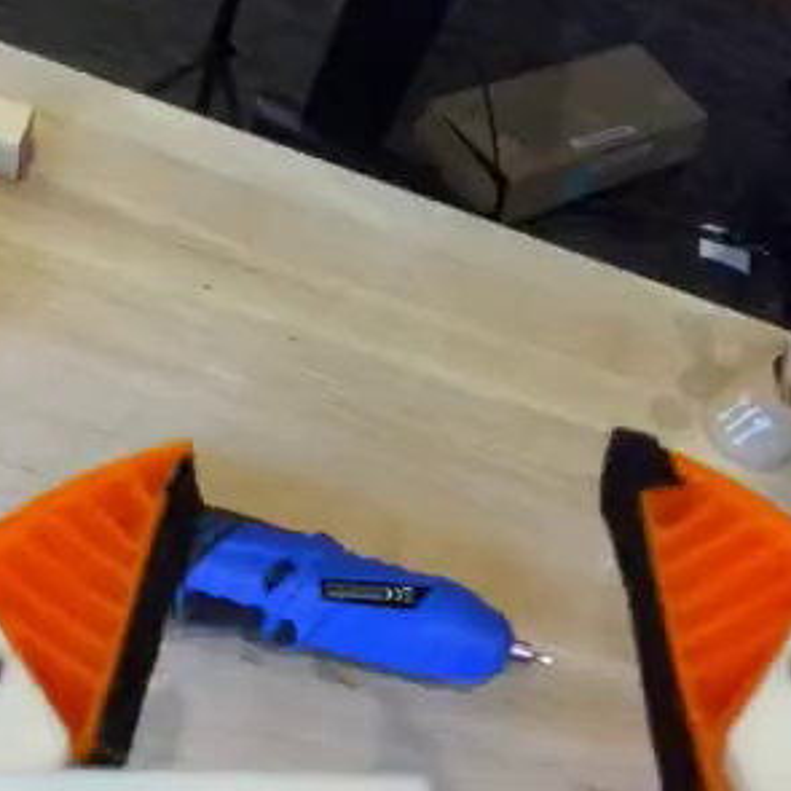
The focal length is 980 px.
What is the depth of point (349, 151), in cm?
172.6
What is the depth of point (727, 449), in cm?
61.1
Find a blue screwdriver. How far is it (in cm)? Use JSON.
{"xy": [315, 599], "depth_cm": 42.6}
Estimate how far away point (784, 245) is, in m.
2.066
